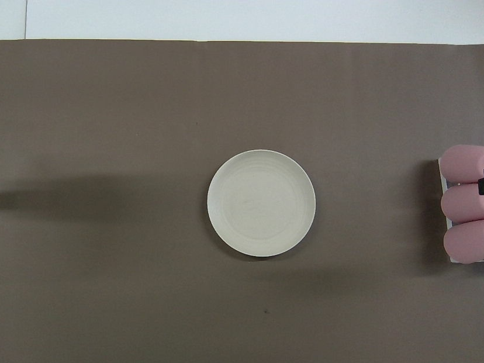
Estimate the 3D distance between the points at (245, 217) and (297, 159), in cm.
17.2
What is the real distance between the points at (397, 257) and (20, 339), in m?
0.802
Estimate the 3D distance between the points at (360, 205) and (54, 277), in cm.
66.9
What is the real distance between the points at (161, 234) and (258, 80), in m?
0.401
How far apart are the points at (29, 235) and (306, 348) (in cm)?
62.6
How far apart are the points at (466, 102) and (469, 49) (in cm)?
12.1
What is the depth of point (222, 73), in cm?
89.0
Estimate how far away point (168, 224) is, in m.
0.853
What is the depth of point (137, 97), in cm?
88.8
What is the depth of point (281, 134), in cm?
87.7
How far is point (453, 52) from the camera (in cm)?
89.7
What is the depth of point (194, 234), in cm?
85.1
